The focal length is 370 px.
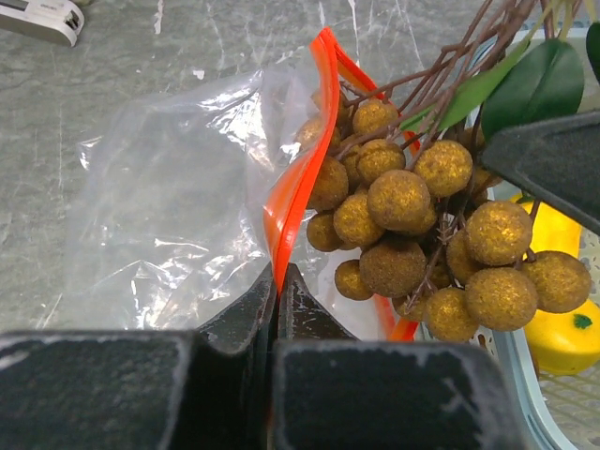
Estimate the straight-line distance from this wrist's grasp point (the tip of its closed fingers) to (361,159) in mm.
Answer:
54

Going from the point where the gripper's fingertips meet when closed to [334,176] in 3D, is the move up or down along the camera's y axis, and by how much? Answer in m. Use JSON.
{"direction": "up", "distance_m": 0.040}

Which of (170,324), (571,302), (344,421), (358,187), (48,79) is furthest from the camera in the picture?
(48,79)

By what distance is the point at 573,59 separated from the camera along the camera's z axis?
0.12 metres

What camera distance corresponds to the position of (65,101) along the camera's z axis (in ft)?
1.21

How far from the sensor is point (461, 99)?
133 mm

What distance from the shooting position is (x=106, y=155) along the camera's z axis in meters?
0.36

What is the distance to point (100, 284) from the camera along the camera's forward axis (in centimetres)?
34.1

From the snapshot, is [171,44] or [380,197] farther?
[171,44]

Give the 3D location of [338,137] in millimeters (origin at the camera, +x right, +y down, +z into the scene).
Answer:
(19, -42, 171)

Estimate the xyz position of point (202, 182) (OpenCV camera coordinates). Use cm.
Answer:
(-9.8, -4.6, 37.3)

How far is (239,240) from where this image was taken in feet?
1.20

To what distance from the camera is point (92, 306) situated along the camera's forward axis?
33.7 cm

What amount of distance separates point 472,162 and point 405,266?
0.152ft

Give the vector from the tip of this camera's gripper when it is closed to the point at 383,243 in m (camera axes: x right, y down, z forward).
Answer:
(0.034, -0.012, 0.003)

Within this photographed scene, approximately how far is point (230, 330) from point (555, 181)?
0.11 meters

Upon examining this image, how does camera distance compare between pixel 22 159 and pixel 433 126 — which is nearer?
pixel 433 126

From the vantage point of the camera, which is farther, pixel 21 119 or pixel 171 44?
pixel 171 44

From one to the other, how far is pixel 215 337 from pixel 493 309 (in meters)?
0.09

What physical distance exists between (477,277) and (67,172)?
0.38 meters

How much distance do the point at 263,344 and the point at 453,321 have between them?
8.8 cm

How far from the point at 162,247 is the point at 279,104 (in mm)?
195

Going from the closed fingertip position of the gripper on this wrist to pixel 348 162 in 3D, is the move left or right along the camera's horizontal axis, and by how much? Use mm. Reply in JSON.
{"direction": "right", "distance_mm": 21}

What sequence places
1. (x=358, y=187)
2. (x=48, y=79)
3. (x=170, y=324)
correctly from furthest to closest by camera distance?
(x=48, y=79) > (x=170, y=324) > (x=358, y=187)

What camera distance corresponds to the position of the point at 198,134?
38.2 centimetres

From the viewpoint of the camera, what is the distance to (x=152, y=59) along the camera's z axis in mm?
392

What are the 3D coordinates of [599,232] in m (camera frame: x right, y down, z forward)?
(0.092, 0.002, 0.111)
